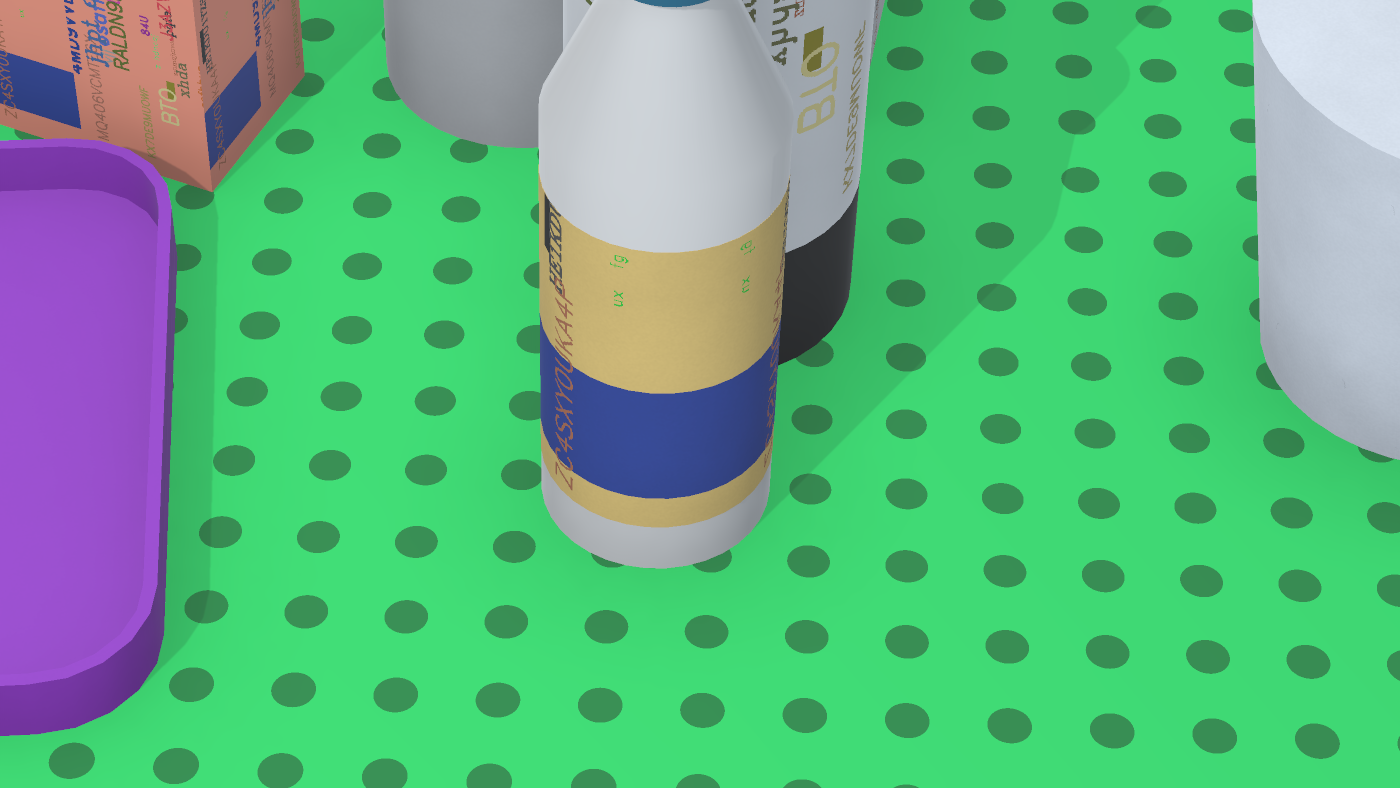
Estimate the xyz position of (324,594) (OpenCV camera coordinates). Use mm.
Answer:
(-90, 48, 796)

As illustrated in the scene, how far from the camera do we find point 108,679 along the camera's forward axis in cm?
76.1

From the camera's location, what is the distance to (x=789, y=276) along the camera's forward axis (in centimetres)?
83.2

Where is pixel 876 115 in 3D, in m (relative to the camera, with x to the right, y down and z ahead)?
(0.049, -0.078, 0.923)

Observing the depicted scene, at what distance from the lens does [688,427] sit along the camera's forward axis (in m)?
0.770

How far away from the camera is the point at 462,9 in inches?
34.56

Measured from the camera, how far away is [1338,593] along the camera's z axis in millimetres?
805

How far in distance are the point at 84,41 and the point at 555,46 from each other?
0.407 ft

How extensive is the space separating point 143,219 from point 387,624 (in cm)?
15.5

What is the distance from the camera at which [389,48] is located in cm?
91.8

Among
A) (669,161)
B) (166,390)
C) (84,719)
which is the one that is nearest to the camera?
(669,161)

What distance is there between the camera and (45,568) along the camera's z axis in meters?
0.795

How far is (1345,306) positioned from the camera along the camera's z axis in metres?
0.802

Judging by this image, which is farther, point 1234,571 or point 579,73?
point 1234,571

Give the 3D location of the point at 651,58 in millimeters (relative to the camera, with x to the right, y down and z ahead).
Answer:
(-10, -71, 705)

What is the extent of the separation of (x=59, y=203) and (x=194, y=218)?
3.6cm

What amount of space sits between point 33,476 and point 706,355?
0.179m

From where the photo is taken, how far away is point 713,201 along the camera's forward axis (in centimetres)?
72.1

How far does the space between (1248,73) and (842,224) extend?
164 millimetres

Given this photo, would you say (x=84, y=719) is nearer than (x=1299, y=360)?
Yes

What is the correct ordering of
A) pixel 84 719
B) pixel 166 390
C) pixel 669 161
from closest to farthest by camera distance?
pixel 669 161, pixel 84 719, pixel 166 390

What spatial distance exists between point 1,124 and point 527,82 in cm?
14.6
